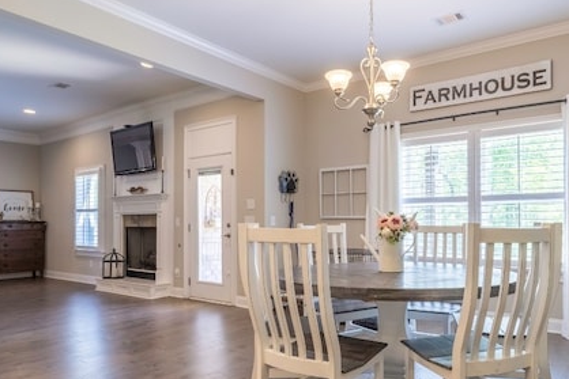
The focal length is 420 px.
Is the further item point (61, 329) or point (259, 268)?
point (61, 329)

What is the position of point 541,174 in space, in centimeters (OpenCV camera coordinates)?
(245, -15, 371)

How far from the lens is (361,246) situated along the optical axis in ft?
16.3

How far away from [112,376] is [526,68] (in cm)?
436

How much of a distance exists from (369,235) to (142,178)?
382 cm

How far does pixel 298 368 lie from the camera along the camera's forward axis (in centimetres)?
176

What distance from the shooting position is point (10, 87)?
244 inches

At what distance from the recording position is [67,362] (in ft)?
11.0

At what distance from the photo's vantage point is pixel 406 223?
230 centimetres

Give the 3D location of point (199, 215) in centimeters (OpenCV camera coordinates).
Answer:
(-113, 37, 591)

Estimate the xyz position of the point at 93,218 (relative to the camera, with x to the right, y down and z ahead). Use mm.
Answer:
(-3312, 533, 7875)

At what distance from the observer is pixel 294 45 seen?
4.38m

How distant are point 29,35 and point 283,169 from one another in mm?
2796

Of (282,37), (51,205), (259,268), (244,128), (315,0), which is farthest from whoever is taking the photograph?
(51,205)

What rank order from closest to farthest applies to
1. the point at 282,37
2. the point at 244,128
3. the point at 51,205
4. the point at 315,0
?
the point at 315,0 < the point at 282,37 < the point at 244,128 < the point at 51,205

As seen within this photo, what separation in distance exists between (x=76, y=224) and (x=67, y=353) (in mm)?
5148

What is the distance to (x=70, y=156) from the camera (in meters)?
8.54

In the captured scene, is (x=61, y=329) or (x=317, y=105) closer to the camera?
(x=61, y=329)

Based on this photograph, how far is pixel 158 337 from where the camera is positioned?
3.98m

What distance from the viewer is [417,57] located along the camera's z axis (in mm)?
4503

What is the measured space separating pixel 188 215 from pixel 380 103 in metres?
3.93

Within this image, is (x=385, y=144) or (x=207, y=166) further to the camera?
(x=207, y=166)

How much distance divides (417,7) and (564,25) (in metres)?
1.43
